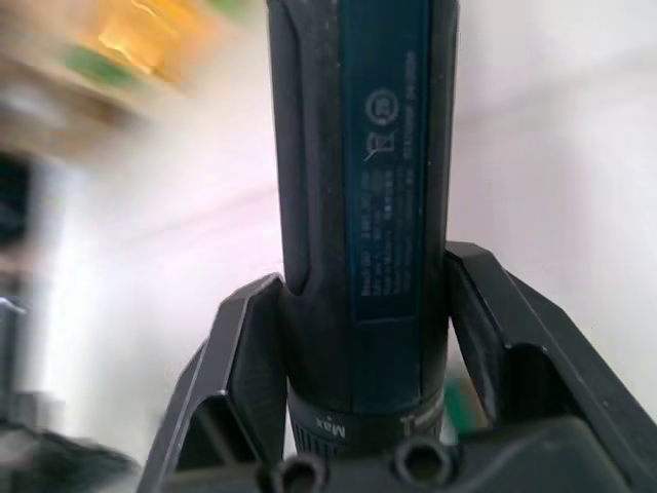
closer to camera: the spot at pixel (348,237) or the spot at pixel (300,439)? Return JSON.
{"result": "spot at pixel (348,237)"}
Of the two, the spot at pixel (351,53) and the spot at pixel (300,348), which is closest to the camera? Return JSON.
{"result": "spot at pixel (351,53)"}
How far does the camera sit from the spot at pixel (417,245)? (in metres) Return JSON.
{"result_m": 0.071}
